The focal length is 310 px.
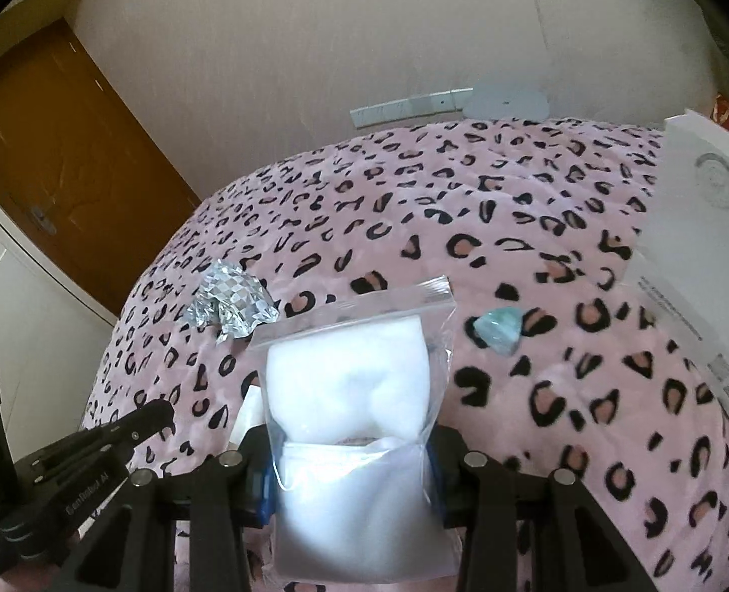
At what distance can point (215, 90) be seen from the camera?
1.076 metres

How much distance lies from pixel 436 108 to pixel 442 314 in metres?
1.194

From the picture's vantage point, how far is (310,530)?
7.0 centimetres

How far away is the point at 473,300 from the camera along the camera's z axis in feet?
0.874

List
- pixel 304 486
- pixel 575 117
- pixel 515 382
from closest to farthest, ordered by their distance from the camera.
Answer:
1. pixel 304 486
2. pixel 515 382
3. pixel 575 117

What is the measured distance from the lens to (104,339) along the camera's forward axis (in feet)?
2.770

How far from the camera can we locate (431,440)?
0.087 metres

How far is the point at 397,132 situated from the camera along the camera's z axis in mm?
539

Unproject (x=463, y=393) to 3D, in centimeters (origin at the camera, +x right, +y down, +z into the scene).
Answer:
(7.7, 7.4, 22.1)

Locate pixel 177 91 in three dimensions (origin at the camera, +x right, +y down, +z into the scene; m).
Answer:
(-0.905, -1.044, 1.073)

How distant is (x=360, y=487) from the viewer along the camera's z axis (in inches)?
2.92

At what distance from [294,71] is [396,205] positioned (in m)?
1.058

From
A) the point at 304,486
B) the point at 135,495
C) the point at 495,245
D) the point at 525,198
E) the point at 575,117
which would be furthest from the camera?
the point at 575,117

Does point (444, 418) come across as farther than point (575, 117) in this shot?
No

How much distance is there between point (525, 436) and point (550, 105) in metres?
1.217

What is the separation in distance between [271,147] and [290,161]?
854 mm

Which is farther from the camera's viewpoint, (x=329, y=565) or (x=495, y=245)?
(x=495, y=245)

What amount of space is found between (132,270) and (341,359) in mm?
1716

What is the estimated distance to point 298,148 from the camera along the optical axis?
1.320 metres

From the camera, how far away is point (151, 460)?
0.280m

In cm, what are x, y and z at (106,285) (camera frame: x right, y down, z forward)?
(-128.9, -7.9, 115.5)

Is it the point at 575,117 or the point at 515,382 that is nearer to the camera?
the point at 515,382

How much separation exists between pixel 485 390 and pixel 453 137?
1.424 feet
